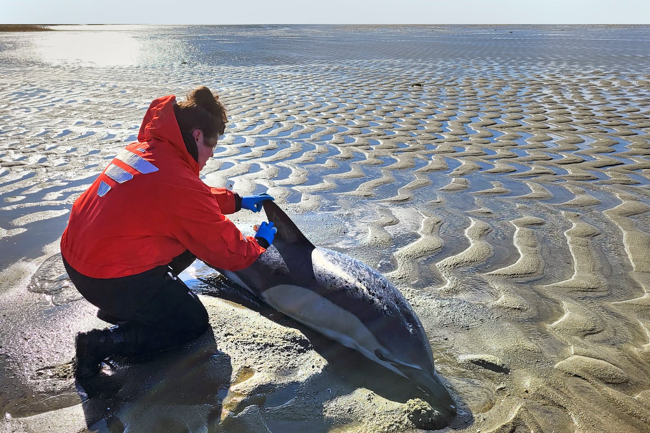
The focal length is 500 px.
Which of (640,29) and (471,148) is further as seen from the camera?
(640,29)

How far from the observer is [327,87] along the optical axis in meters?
13.8

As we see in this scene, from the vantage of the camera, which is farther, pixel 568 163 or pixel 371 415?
pixel 568 163

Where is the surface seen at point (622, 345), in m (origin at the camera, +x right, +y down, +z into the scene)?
(1.93, 0.84, 3.24)

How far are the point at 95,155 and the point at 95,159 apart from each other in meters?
0.24

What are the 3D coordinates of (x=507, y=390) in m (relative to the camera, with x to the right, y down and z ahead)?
(1.03, 0.98, 2.82)

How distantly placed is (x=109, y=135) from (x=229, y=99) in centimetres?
414

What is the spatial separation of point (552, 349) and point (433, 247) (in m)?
1.57

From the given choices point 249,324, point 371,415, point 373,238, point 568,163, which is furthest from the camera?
point 568,163

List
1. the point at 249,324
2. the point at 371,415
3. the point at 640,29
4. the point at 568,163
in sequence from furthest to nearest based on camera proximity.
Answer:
the point at 640,29
the point at 568,163
the point at 249,324
the point at 371,415

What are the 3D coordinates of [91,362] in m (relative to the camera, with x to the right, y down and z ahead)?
(-1.32, 0.83, 2.83)

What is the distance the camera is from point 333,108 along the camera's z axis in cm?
1090

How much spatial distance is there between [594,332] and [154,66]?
62.1ft

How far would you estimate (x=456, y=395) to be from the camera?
110 inches

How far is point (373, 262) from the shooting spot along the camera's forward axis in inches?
171

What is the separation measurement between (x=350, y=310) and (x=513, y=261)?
1790 mm

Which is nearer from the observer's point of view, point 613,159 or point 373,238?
point 373,238

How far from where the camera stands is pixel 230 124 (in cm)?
925

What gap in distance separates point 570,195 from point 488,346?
10.9 feet

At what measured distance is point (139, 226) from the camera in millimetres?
2773

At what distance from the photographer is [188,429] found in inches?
99.2

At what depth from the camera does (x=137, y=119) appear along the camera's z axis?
9.52 m

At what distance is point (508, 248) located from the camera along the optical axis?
15.0ft
